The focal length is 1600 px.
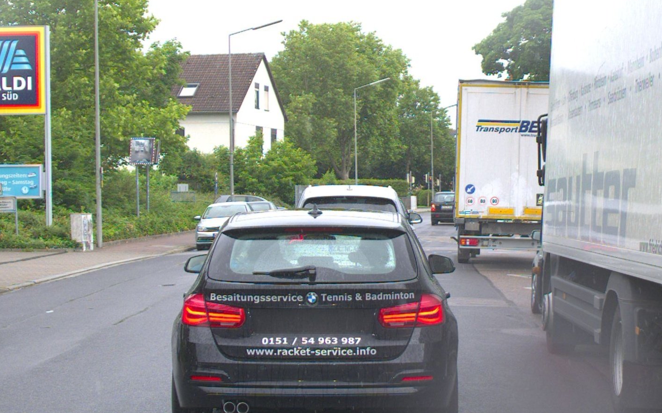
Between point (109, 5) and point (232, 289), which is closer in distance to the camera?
point (232, 289)

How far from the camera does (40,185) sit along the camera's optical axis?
1776 inches

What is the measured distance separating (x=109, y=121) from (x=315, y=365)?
50.0 meters

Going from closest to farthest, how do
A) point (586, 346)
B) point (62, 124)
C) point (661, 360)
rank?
point (661, 360) → point (586, 346) → point (62, 124)

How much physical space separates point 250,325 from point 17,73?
3720 cm

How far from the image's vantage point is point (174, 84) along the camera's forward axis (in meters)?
65.0

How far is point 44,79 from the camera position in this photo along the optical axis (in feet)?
148

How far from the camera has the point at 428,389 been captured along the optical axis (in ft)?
29.8

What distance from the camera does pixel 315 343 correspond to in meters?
9.09

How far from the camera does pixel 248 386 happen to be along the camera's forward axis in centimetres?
910

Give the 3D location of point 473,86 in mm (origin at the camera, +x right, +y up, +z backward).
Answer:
(2840, 2395, -32028)

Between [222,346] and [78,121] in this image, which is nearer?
[222,346]

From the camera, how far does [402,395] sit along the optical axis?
9.05 metres

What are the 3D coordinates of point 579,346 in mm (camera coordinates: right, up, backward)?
(2334, -1311, -15047)

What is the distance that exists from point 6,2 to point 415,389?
49.5 m

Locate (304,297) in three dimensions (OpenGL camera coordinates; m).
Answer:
(-0.15, -0.51, -9.01)

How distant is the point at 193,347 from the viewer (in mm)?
9099

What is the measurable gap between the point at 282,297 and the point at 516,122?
2362 centimetres

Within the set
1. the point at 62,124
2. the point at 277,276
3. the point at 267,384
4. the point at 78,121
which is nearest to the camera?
the point at 267,384

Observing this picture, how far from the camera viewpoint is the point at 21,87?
45090mm

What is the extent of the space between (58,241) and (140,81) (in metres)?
21.5

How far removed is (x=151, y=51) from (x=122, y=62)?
2.06 metres
